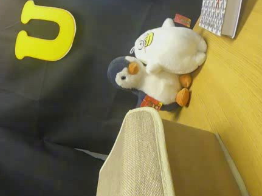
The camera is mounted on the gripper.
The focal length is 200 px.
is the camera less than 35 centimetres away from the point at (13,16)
No.

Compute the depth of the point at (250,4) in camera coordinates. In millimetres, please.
~324 millimetres.

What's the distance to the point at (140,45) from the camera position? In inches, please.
~21.2 inches.

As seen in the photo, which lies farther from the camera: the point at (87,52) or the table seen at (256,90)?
The point at (87,52).

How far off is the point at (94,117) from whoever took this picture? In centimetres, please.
~102.1 centimetres.

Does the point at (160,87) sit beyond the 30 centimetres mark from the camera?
Yes.

